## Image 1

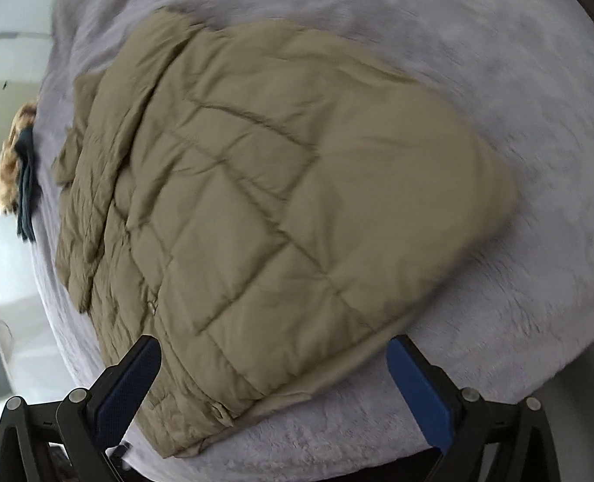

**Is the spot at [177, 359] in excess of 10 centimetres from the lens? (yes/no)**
Yes

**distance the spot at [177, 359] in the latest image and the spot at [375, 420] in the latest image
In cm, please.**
16.5 centimetres

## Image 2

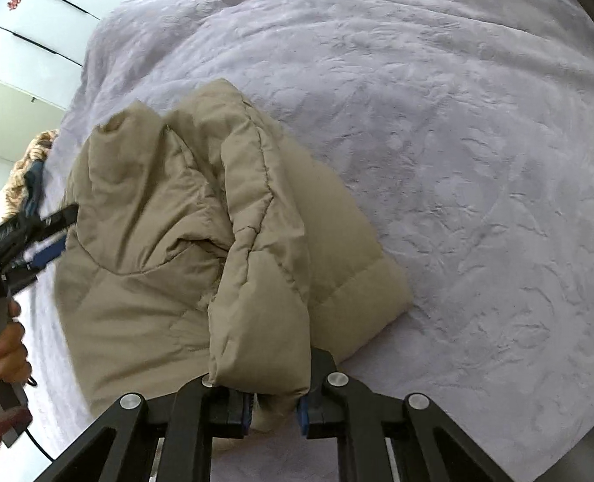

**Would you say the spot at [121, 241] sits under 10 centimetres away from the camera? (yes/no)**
No

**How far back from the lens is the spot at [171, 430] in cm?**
5.3 centimetres

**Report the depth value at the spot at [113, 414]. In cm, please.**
5.3 centimetres

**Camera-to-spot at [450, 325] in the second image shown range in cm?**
14.9 centimetres

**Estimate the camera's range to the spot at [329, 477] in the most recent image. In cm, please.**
13.7 centimetres

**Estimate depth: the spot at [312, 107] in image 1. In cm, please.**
14.6 centimetres

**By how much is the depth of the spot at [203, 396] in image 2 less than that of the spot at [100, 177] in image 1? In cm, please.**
19.9 centimetres

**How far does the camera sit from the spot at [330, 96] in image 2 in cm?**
23.9 centimetres

